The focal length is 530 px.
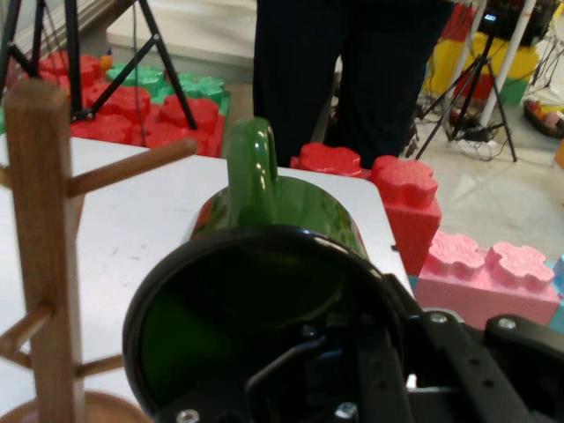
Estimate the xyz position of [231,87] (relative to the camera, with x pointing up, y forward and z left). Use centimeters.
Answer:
(31.9, 137.6, 13.2)

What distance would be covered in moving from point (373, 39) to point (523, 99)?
259.6 centimetres

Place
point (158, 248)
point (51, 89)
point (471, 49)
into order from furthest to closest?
point (471, 49) > point (158, 248) > point (51, 89)

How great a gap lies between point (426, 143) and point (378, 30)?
126.6 cm

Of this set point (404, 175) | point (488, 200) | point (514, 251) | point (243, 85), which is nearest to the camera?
point (404, 175)

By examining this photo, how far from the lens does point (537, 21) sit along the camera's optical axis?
9.827ft

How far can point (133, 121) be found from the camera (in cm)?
110.5

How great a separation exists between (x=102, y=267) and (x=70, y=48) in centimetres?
48.8

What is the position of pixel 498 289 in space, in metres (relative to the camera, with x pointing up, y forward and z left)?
(-0.163, 1.118, -0.449)

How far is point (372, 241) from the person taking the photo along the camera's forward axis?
0.741 meters

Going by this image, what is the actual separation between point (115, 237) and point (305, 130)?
2.102 ft

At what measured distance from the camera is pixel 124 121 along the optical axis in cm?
106.8

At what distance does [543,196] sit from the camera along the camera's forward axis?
2.298 meters

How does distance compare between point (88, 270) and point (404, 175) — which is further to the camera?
point (404, 175)

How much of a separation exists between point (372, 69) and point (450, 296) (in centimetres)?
50.7

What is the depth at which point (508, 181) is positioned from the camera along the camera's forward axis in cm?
237.4

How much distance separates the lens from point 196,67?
4.432 ft

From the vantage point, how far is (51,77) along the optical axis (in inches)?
44.57

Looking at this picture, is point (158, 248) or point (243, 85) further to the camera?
point (243, 85)

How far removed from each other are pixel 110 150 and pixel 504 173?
2039 mm

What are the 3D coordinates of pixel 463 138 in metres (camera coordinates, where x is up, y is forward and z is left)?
(0.344, 2.541, -0.860)

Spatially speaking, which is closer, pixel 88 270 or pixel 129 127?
pixel 88 270

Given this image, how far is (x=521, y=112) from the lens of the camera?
3196 mm
